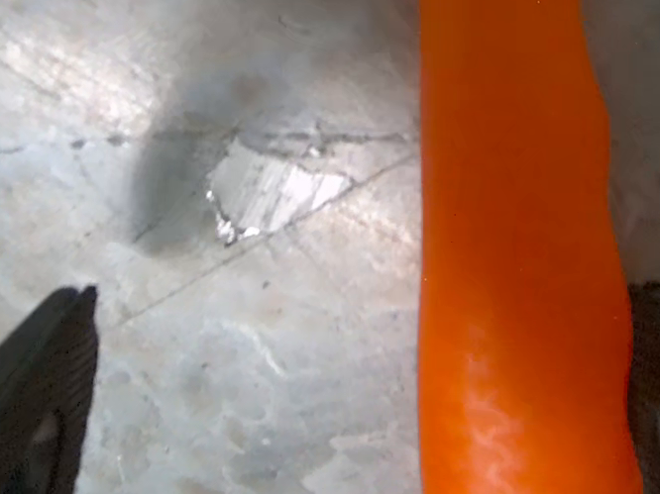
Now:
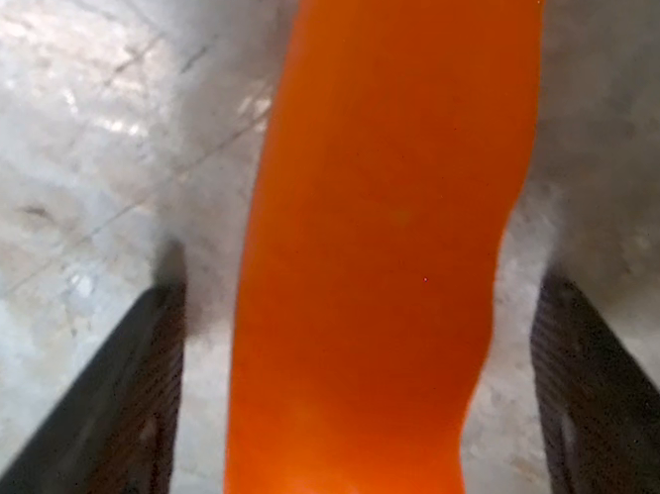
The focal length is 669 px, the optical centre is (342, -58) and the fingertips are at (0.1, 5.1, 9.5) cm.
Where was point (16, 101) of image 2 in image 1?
[10, 250]
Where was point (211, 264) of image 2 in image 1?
[150, 395]
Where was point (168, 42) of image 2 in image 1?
[124, 218]
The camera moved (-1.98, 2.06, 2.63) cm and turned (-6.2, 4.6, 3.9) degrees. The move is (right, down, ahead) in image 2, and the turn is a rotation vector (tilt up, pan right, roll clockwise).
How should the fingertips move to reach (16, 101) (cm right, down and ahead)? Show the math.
Same point in image 1: (10, 250)
Lens distortion: small, but non-square pixels can throw off triangulation
Depth ≈ 8.3 cm
Right of the camera ≈ -4.1 cm
Down from the camera ≈ 1.8 cm
Offset = (right, down, depth) - fingertips = (-4.1, 1.8, 8.3) - (0.1, 5.1, 9.5) = (-4.2, -3.3, -1.2) cm
Would closing now pinch that exact spot? no
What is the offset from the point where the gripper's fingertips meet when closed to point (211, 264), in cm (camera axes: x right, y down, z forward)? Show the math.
Same point in image 1: (150, 395)
Lens distortion: small
With the camera's turn undone = (150, 395) rotated by (6.2, -4.6, -3.9) degrees = (133, 318)
Shift in x = 133 - 211 = -78 px
Pixels from centre = 133 - 342 = -209 px
Depth = (focal length × move right - pixels from centre × move ahead) / shift = (669 × (-1.98) - (-209) × 2.63) / (-78) = (-1324.62 - (-549.67)) / (-78) = -774.95 / (-78) = 9.9 cm
Right of the camera ≈ -1.9 cm
Down from the camera ≈ 4.4 cm
Offset = (right, down, depth) - fingertips = (-1.9, 4.4, 9.9) - (0.1, 5.1, 9.5) = (-2.0, -0.7, 0.4) cm
Would closing now pinch that exact spot? maybe
